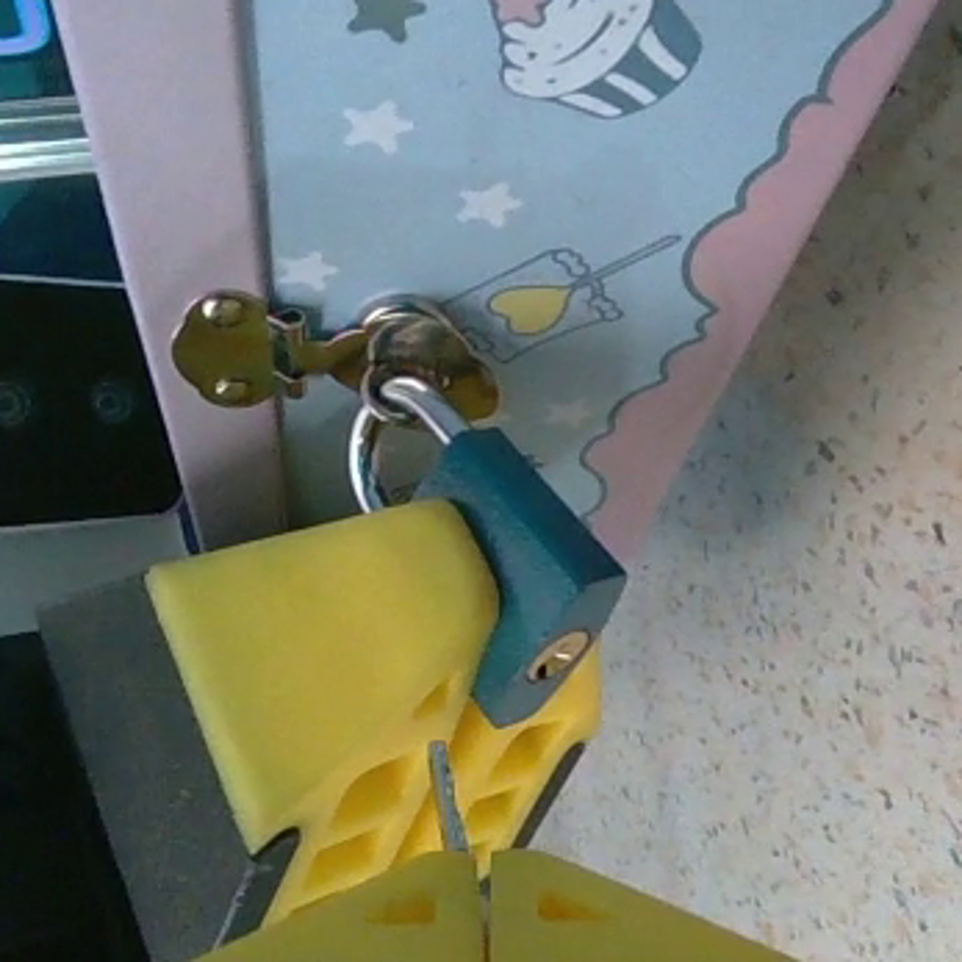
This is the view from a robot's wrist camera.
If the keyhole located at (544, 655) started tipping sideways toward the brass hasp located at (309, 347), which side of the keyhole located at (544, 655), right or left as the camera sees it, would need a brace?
left
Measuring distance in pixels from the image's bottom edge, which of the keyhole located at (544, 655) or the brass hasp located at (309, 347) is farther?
the brass hasp
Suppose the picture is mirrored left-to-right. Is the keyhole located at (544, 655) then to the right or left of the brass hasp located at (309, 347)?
left
